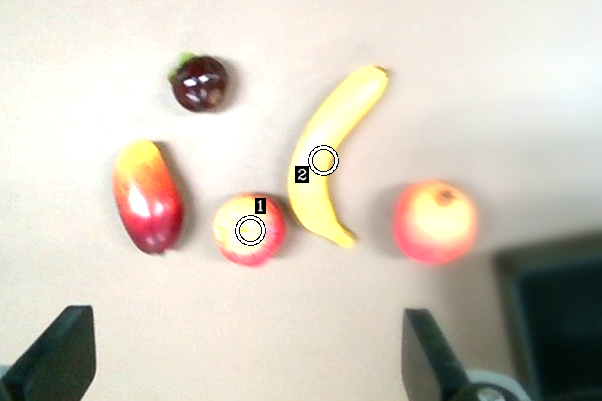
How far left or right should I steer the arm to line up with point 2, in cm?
right: 5.3
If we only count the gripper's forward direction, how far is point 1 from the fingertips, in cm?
35.0
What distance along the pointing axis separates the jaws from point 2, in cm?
37.5
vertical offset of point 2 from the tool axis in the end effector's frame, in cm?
up: 0.7
